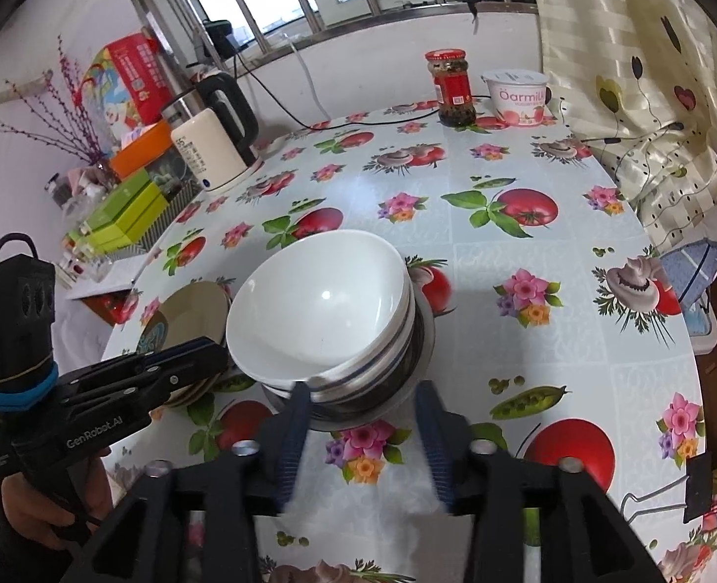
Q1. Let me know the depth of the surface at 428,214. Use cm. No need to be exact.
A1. approximately 32 centimetres

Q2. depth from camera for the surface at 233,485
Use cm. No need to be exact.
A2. approximately 6 centimetres

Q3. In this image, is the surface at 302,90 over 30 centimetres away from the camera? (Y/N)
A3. Y

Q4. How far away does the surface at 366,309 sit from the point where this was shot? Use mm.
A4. approximately 196 millimetres

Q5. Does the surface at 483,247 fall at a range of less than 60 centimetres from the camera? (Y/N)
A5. Y

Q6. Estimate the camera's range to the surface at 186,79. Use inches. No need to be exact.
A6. approximately 24 inches

